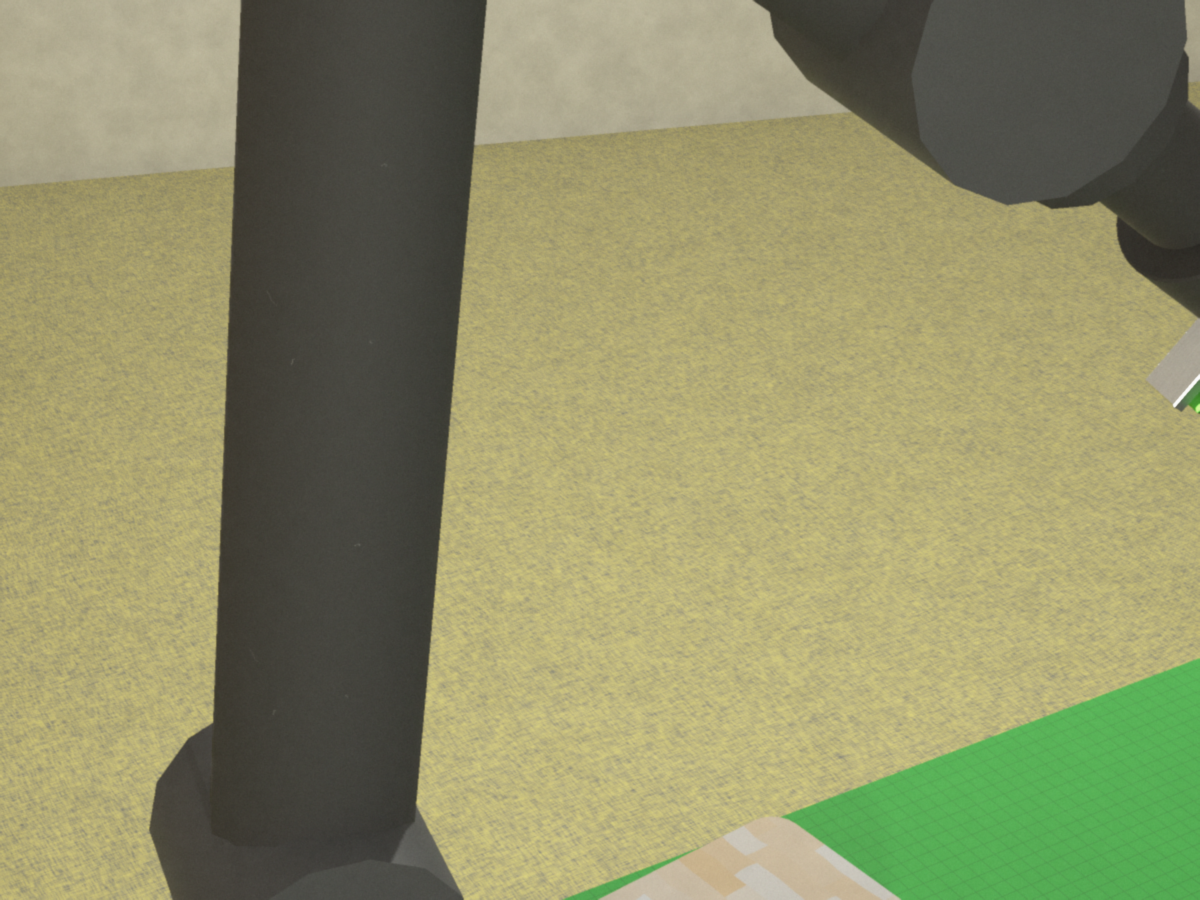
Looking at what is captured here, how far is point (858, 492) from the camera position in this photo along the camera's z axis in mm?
2916

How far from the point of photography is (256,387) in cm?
67.1

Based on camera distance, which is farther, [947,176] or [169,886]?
[169,886]

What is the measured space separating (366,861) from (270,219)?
216 millimetres

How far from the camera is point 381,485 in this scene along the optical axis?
2.238 feet

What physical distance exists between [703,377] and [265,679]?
2511mm

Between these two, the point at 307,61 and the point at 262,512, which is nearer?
the point at 307,61

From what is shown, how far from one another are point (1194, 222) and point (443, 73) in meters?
0.271

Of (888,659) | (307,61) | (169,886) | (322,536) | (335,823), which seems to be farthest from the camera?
(888,659)

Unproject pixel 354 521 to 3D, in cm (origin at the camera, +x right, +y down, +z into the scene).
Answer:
(-7.5, 2.2, 68.4)

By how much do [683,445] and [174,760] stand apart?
2.241 meters

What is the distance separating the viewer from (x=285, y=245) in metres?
0.647

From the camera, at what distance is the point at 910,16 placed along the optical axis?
2.087 feet

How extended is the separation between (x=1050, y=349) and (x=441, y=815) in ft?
4.571

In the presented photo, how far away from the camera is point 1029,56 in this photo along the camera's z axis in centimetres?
64.6

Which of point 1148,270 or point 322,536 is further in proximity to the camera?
point 1148,270

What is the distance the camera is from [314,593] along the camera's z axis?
2.276 ft

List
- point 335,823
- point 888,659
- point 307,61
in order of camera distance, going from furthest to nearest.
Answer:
point 888,659, point 335,823, point 307,61

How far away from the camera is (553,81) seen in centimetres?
399.4

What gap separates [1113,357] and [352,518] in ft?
8.955

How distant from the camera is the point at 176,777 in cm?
79.3

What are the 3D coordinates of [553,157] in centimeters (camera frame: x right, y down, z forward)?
(-8.2, -51.6, 396.0)

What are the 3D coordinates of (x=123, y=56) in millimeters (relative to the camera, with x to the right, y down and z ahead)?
(-797, -658, 3757)
